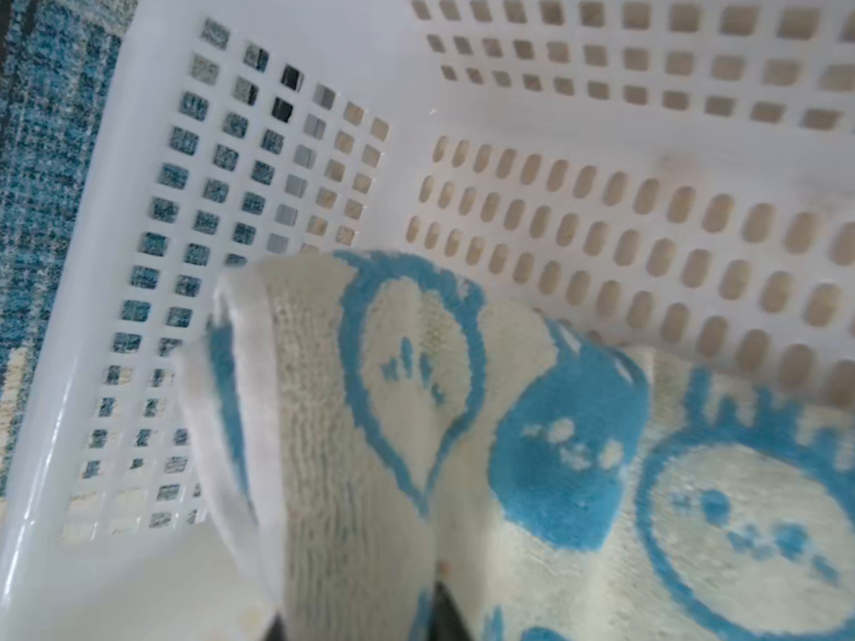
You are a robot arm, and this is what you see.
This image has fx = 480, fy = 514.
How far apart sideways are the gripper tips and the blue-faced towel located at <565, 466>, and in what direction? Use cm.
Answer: 5.0 cm to the right.
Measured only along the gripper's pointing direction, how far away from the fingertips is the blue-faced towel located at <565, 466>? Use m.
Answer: Approximately 0.026 m.
